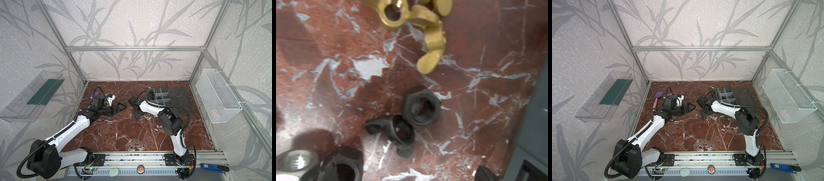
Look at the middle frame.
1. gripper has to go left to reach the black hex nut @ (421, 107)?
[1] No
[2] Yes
[1] No
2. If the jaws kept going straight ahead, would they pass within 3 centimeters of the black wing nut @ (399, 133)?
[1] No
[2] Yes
[2] Yes
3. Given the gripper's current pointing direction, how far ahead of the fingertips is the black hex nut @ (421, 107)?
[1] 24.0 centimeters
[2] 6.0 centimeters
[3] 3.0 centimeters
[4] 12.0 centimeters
[3] 3.0 centimeters
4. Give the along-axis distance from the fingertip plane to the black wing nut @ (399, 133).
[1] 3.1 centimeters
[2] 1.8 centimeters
[2] 1.8 centimeters
